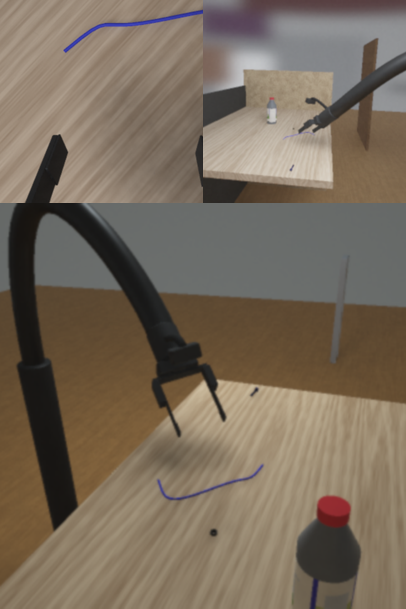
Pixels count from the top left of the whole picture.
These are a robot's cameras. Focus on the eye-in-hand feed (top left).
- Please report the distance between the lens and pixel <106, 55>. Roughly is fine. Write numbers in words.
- Twenty centimetres.
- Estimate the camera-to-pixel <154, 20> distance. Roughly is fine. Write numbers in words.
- Eighteen centimetres.
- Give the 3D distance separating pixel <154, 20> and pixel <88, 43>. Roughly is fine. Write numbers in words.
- Seven centimetres.
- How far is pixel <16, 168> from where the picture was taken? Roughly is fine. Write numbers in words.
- Twenty-two centimetres.
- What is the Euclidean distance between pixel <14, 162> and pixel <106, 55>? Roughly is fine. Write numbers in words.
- Thirteen centimetres.
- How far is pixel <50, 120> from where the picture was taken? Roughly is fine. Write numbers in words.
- Twenty-one centimetres.
